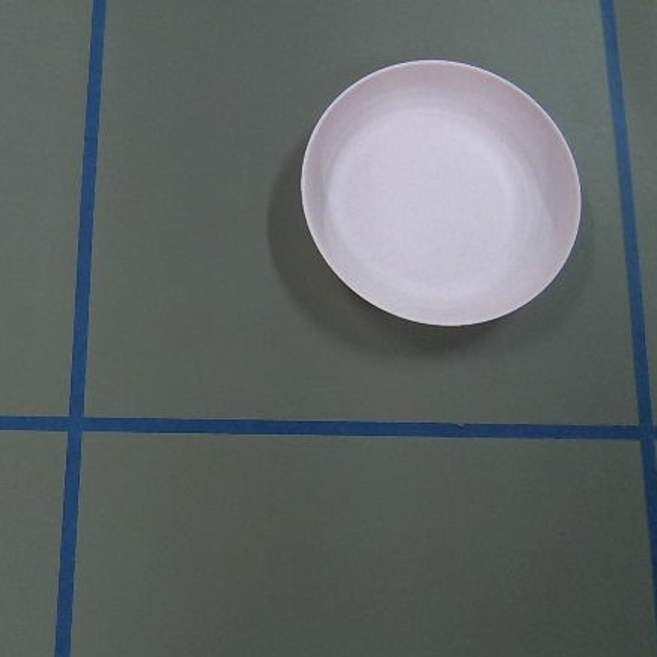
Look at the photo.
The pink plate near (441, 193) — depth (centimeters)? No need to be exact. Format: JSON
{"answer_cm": 52}
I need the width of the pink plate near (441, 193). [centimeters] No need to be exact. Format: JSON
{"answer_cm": 20}
